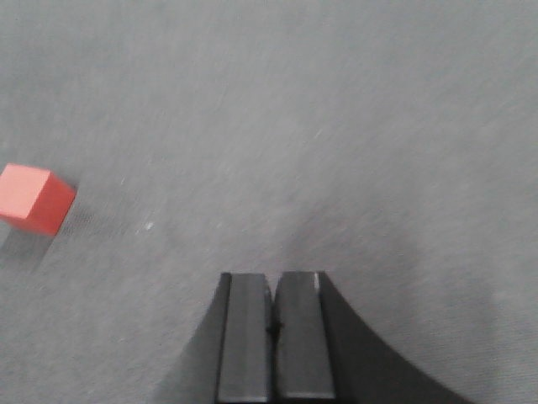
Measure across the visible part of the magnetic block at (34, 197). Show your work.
True span ~ 4.4 cm
Edge pixels: (28, 230), (41, 169)
Span in pixels = sqrt((41 - 28)**2 + (230 - 169)**2) = 62 px
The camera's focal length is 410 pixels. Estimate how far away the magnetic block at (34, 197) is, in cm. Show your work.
Distance = focal length * true span / span in pixels = 410 * 4.4 / 62 = 29.1 cm
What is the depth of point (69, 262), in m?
0.29
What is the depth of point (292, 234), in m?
0.29
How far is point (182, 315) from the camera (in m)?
0.27
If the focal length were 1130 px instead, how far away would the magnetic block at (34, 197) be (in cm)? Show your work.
Distance = focal length * true span / span in pixels = 1130 * 4.4 / 62 = 80.2 cm
